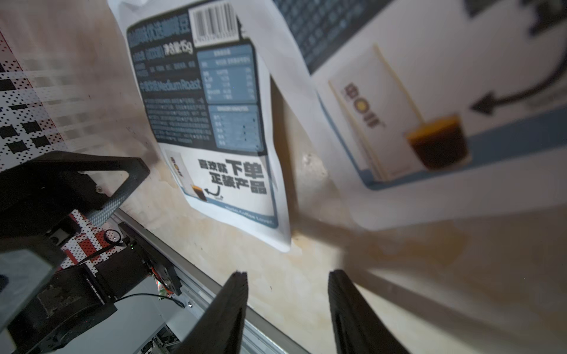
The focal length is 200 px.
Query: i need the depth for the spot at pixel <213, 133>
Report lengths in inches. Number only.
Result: 3.7
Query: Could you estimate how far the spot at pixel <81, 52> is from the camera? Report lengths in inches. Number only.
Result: 7.1
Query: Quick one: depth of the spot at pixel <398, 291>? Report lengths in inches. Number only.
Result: 3.5
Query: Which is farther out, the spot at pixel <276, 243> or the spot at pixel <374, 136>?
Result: spot at pixel <276, 243>
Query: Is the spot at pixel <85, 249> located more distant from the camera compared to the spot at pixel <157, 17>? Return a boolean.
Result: True
